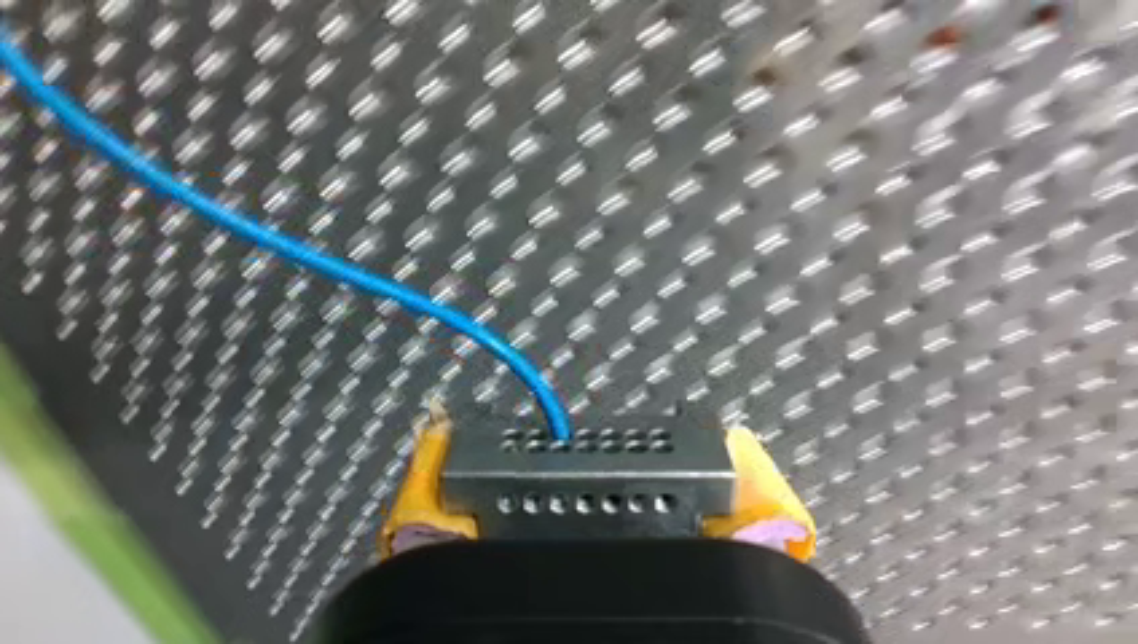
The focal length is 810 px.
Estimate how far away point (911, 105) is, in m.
0.193
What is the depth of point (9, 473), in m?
0.358
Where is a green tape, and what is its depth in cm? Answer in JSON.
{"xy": [100, 532], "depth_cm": 37.2}
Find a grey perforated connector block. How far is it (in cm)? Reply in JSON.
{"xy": [626, 481], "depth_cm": 11.3}
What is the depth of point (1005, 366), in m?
0.231
